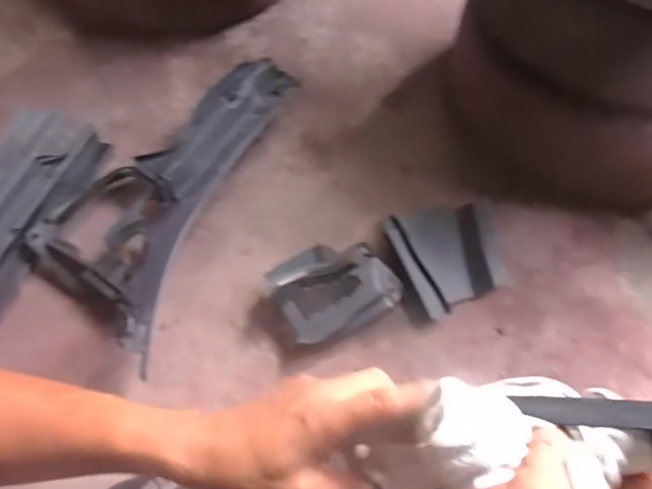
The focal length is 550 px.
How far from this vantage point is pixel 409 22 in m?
1.241

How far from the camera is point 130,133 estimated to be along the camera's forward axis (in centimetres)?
111.5

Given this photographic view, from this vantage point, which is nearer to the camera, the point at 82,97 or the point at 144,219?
the point at 144,219

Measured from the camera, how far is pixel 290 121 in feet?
3.594

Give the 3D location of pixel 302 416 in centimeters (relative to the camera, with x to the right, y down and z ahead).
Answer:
(-1.5, 11.1, 35.4)

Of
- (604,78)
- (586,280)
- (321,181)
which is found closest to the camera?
(604,78)

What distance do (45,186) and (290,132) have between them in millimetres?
452

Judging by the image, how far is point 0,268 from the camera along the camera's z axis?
35.82 inches

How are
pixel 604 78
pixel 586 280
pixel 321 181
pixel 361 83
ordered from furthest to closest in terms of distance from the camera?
1. pixel 361 83
2. pixel 321 181
3. pixel 586 280
4. pixel 604 78

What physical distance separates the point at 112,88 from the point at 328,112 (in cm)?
47.1

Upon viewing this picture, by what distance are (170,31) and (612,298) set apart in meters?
1.032

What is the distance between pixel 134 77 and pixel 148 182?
34.4 centimetres

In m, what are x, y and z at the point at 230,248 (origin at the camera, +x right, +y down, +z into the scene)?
(-0.167, 0.007, 0.968)

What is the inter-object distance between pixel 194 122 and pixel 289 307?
15.73 inches

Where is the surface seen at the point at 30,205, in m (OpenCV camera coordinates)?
(-0.503, -0.066, 0.940)

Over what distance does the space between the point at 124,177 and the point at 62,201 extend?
113 millimetres

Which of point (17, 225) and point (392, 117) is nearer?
point (17, 225)

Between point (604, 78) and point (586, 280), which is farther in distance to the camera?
point (586, 280)

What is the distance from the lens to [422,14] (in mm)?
1251

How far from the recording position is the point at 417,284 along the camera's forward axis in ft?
2.936

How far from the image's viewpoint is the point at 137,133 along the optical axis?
3.671 feet

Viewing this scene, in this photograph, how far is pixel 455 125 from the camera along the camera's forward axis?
0.999 metres

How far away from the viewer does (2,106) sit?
114.1cm
